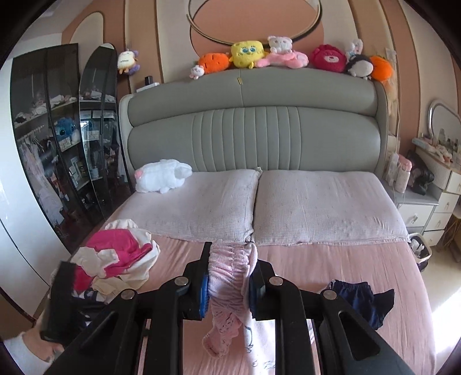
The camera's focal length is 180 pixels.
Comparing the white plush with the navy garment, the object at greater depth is the white plush.
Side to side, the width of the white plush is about 0.165 m.
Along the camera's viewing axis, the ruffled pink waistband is 0.093 m out.
